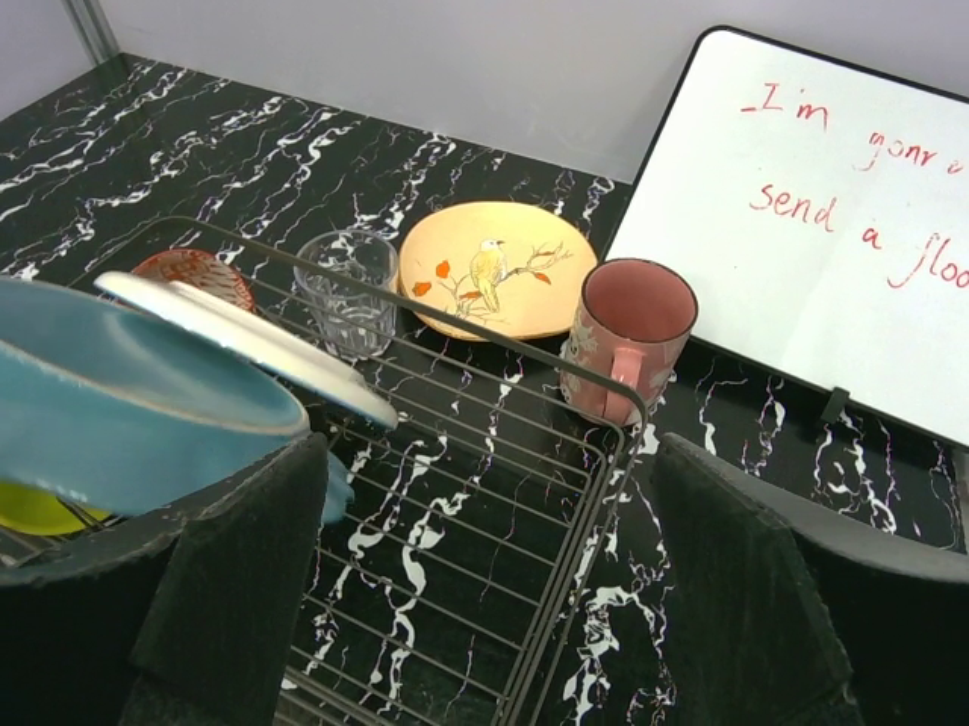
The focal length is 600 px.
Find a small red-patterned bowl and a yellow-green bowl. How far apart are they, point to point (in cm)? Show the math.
Small red-patterned bowl: at (197, 268), depth ≈ 44.3 cm
Yellow-green bowl: at (28, 510), depth ≈ 35.8 cm
Difference in the image plane ≈ 17.4 cm
Depth difference = 44.3 - 35.8 = 8.5 cm
Total distance = sqrt(difference in the image plane^2 + depth difference^2) = sqrt(17.4^2 + 8.5^2) = 19.4 cm
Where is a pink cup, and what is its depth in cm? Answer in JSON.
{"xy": [638, 310], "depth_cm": 46.3}
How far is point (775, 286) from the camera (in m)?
0.53
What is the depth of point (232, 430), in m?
0.22
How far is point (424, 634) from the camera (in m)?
0.40
